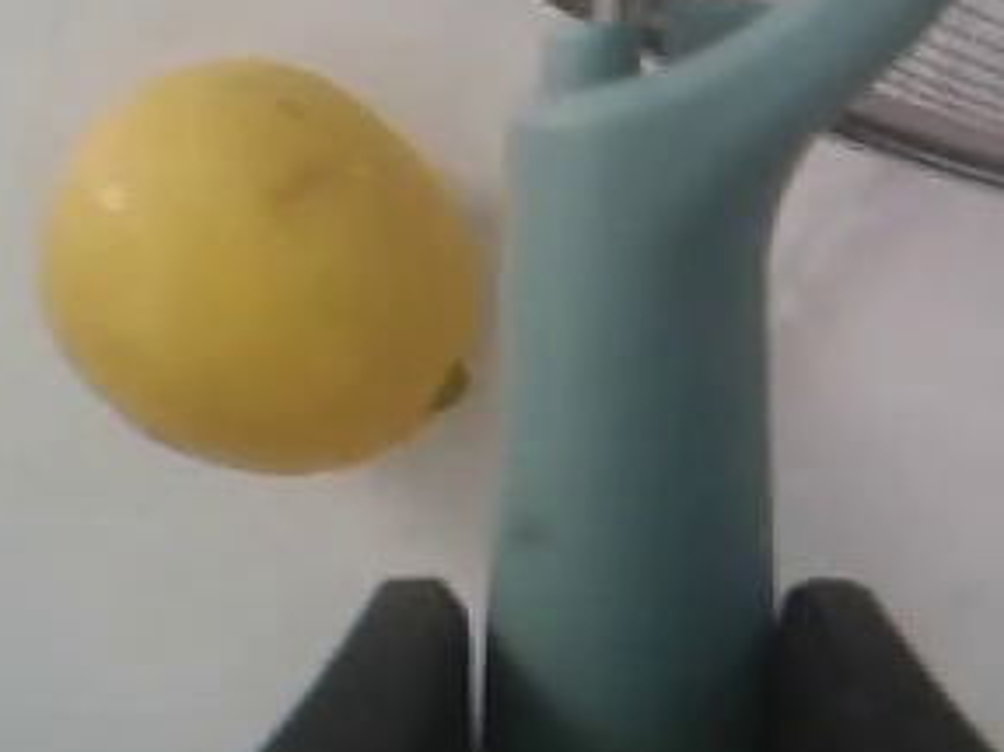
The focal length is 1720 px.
<question>Does the lemon have a width larger than 4 centimetres? True or false?</question>
<answer>True.</answer>
